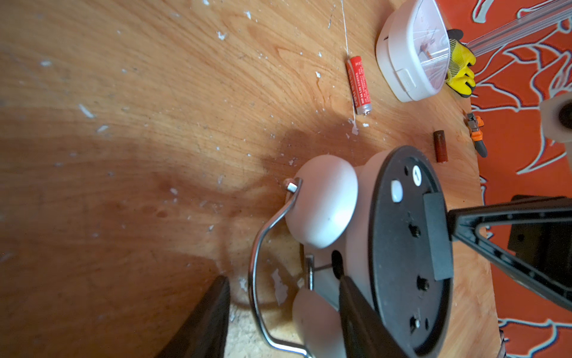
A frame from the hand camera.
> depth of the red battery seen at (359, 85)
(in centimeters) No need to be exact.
approx. 18 cm
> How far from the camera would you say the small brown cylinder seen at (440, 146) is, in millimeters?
approx. 318 mm
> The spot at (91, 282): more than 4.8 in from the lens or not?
no
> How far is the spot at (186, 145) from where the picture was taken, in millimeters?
approx. 97 mm
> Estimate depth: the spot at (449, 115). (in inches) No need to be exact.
approx. 16 in
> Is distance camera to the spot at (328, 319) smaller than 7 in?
yes
